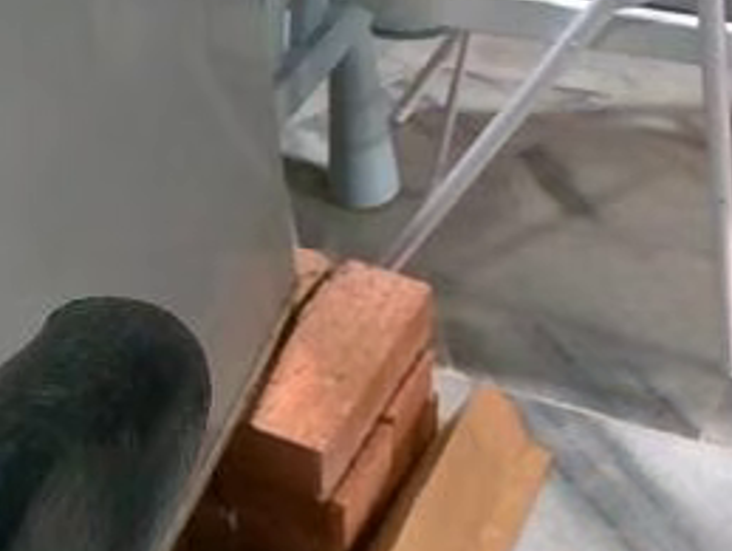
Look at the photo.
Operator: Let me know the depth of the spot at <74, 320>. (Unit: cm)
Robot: The spot at <74, 320> sits about 10.3 cm away.
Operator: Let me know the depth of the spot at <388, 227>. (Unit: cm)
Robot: The spot at <388, 227> sits about 126.0 cm away.
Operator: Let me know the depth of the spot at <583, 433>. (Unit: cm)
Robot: The spot at <583, 433> sits about 105.6 cm away.
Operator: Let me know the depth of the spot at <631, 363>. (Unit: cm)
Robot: The spot at <631, 363> sits about 112.1 cm away.
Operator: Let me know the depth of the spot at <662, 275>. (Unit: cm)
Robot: The spot at <662, 275> sits about 121.4 cm away.
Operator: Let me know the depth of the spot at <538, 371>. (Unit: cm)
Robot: The spot at <538, 371> sits about 111.8 cm away.
